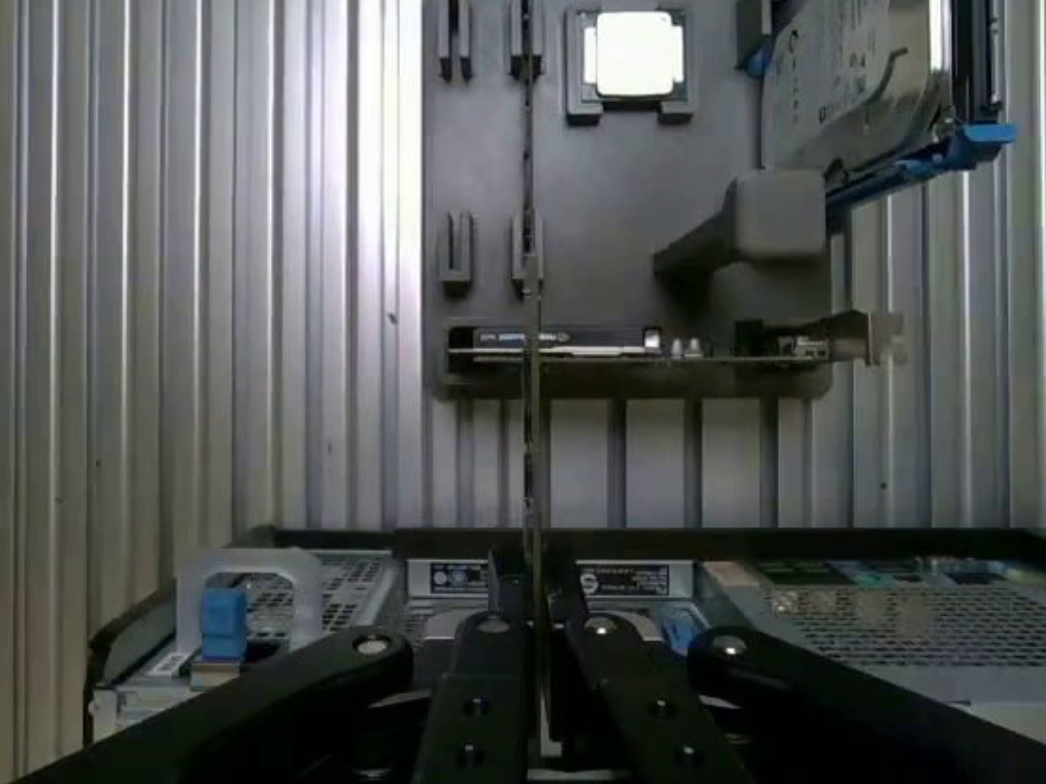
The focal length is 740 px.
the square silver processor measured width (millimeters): 50
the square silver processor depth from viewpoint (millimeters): 367
